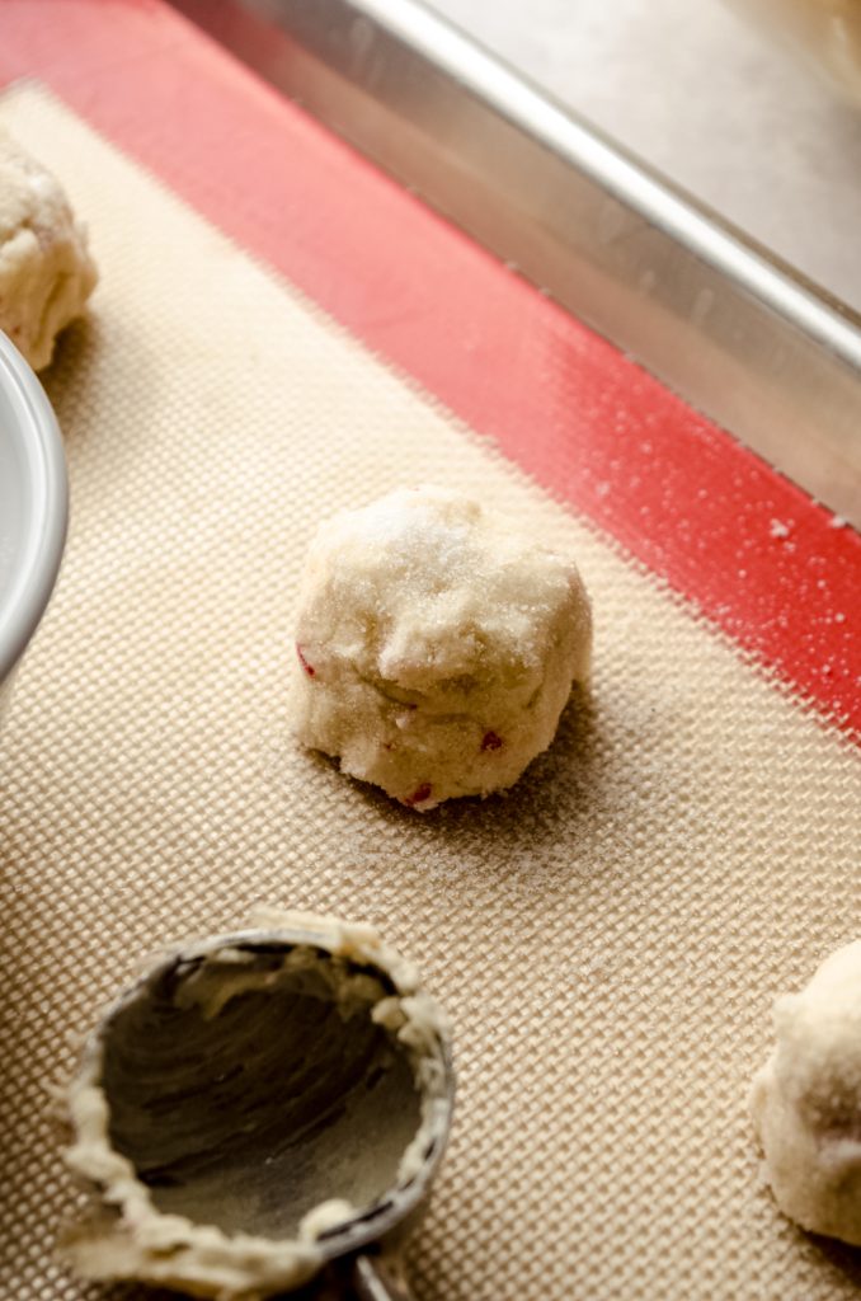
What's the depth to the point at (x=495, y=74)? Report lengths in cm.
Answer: 36 cm.
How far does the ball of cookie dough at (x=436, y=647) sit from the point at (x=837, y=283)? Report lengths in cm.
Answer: 9 cm.
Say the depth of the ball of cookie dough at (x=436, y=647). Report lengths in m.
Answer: 0.28 m.
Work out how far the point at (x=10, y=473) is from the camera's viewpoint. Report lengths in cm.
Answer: 27 cm.
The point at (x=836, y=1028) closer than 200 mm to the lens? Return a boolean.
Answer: False
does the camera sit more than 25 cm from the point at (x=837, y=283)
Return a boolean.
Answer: True
